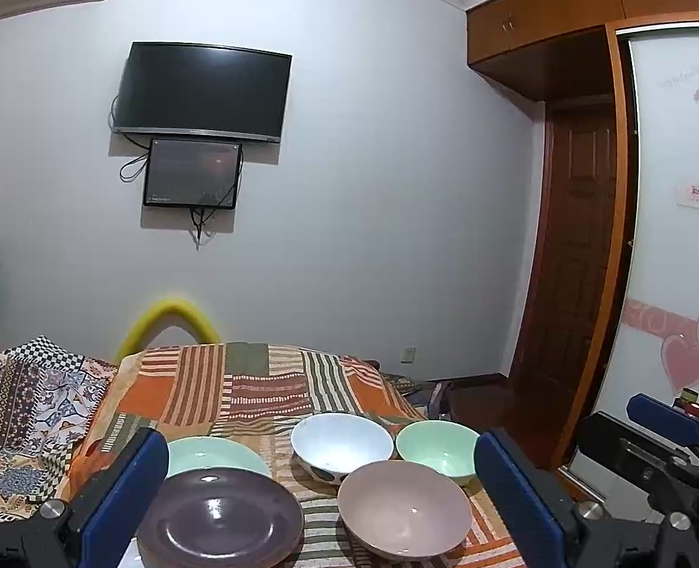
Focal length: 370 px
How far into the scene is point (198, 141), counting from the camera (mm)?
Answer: 1372 mm.
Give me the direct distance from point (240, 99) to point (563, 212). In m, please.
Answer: 1.937 m.
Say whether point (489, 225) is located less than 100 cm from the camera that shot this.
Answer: No.
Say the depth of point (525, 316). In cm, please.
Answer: 229.7 cm.
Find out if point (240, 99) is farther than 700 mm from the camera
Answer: Yes.
